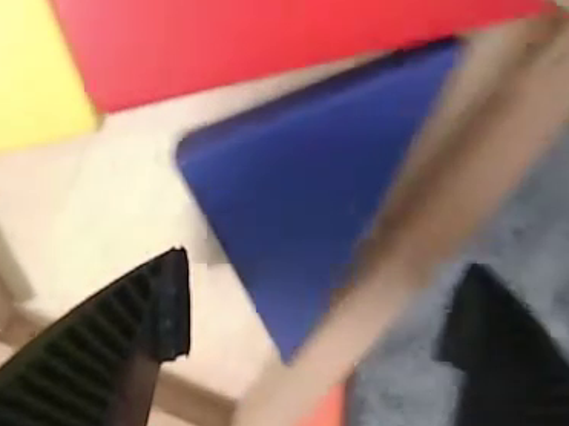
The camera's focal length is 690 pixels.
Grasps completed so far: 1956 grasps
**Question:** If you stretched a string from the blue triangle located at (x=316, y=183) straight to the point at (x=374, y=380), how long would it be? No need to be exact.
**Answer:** I get 6 cm.

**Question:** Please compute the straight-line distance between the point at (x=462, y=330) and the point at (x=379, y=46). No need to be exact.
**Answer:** It comes to 5 cm.

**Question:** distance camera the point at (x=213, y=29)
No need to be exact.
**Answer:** Its depth is about 10 cm.

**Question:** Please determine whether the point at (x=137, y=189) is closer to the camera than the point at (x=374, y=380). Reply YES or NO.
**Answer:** YES.

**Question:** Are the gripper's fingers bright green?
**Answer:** No, they are black.

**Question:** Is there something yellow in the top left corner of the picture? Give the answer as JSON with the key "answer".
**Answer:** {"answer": "yes"}

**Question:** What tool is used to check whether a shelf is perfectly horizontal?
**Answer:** A spirit level

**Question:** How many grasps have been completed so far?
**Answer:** 1956 grasps

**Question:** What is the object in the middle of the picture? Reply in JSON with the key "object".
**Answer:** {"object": "blue triangular piece"}

